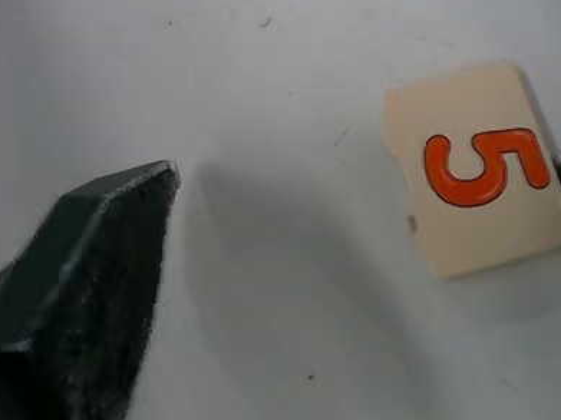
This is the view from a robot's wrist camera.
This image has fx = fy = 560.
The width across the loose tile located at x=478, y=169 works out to 2.8 centimeters.
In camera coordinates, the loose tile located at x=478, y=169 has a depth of 10.4 centimeters.
